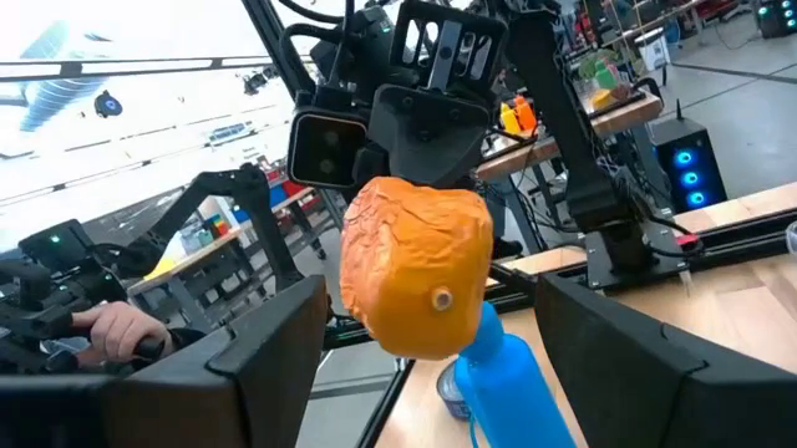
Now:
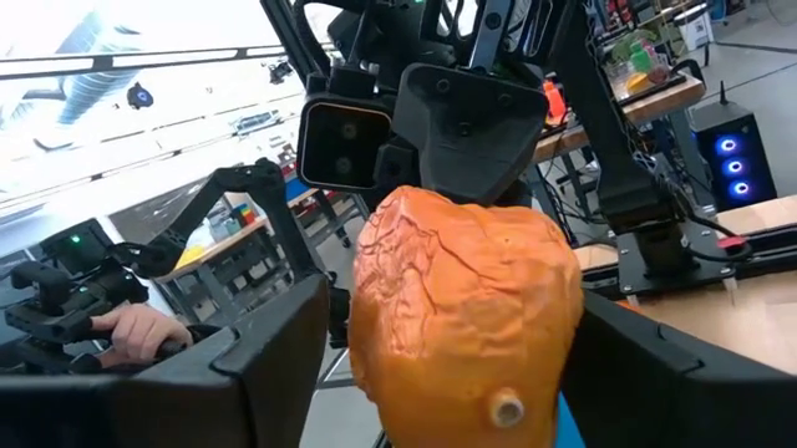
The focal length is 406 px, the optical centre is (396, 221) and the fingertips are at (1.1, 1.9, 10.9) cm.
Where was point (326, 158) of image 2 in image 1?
[312, 160]
